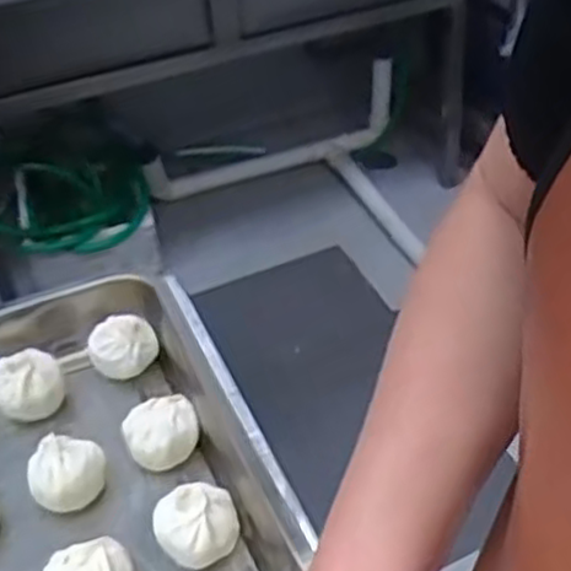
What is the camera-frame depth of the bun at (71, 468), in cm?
61.1
